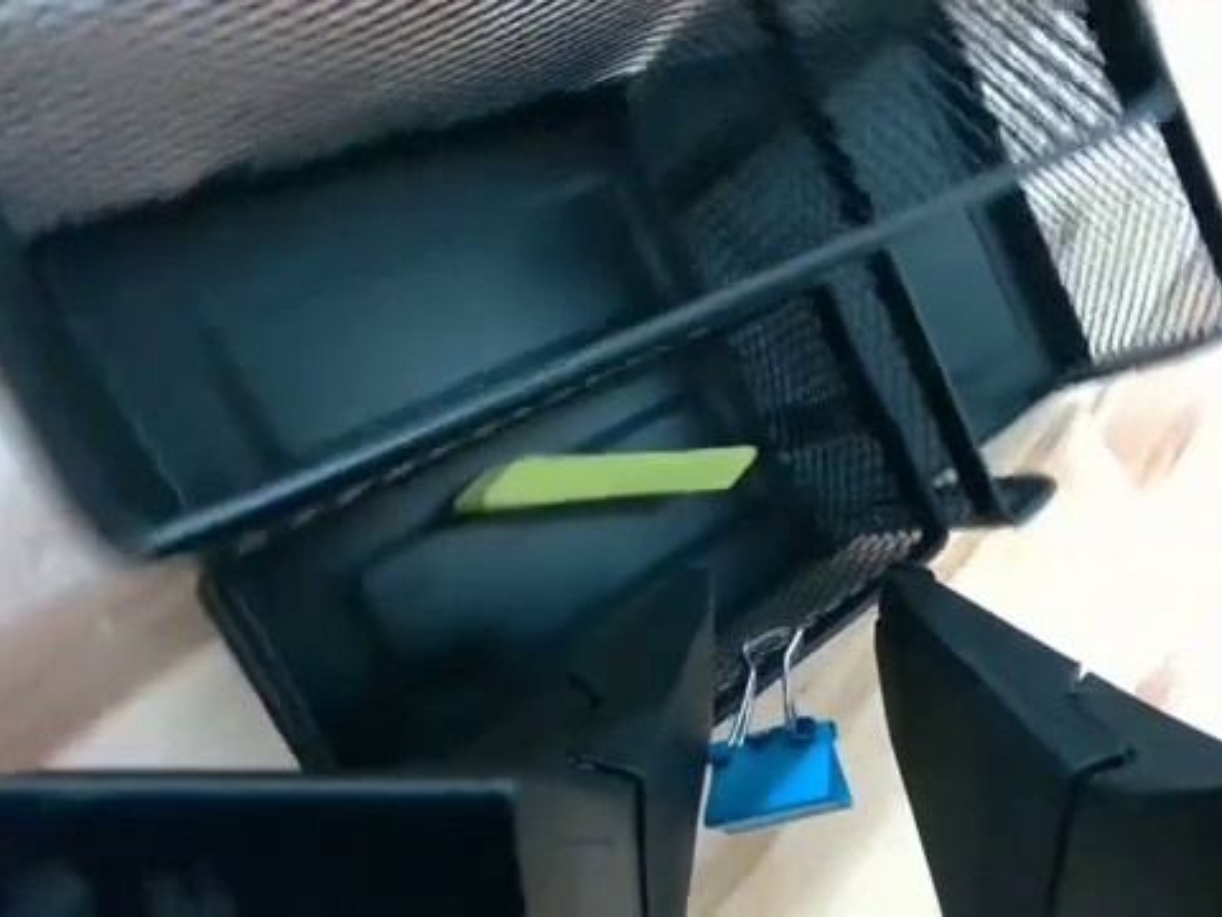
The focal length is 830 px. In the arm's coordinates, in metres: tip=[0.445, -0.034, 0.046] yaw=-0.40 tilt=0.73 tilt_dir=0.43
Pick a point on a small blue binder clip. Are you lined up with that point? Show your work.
Small blue binder clip: pixel (798, 790)
Going straight down, the gripper lands at: (633, 608)
Offset right in the image ~ -0.010 m (measured in the arm's xy plane; from this camera angle, the point appears right of the landing spot)
Offset up in the image ~ -0.020 m
Image right, in the arm's axes = (cos(yaw), sin(yaw)) = (cos(-0.40), sin(-0.40)) = (0.921, -0.389)
Image up, in the arm's axes = (-sin(yaw), cos(yaw)) = (0.389, 0.921)
Move = offset right * image right + offset up * image up = -0.010 * (0.921, -0.389) + (-0.020) * (0.389, 0.921) = (-0.017, -0.015) m
Goal = tip + move = (0.445, -0.034) + (-0.017, -0.015) = (0.428, -0.049) m
Distance to move = sqrt((-0.017)**2 + (-0.015)**2) = 0.023 m
Lined up (within 0.02 m)? 0.023 >= 0.02, so no
